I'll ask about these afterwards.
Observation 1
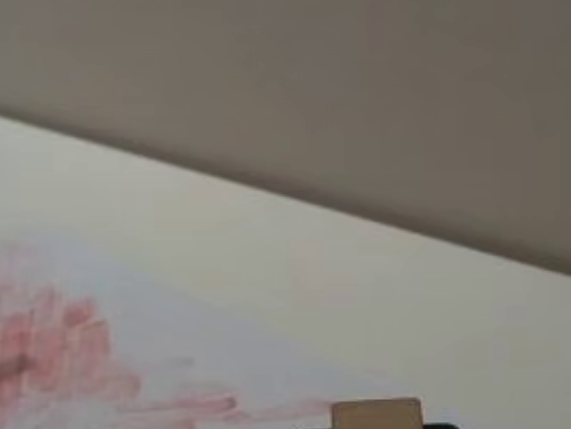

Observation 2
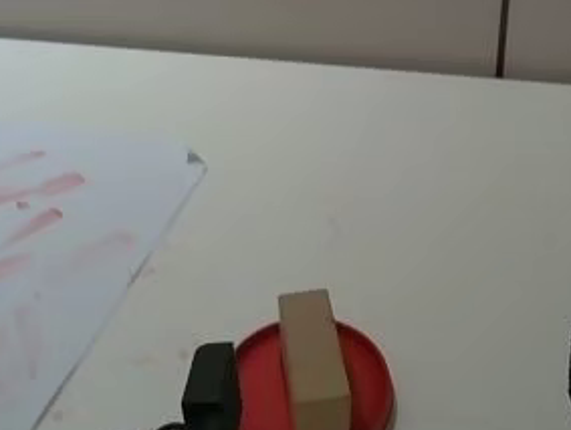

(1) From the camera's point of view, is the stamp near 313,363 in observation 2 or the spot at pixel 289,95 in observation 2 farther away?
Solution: the spot at pixel 289,95 in observation 2
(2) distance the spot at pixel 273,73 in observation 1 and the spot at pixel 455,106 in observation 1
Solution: 3.8 inches
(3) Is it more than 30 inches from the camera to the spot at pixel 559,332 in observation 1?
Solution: no
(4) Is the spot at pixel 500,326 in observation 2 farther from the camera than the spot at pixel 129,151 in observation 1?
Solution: no
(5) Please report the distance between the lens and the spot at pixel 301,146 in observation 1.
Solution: 17.3 inches
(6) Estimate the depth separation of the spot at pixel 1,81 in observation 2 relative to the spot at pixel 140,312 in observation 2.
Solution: 5.8 inches
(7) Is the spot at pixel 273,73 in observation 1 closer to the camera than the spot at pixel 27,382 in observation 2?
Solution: no
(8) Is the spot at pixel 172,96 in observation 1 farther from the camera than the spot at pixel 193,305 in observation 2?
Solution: yes
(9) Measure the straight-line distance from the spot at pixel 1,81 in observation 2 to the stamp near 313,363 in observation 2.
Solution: 12.7 inches
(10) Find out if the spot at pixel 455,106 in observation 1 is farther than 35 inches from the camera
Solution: no
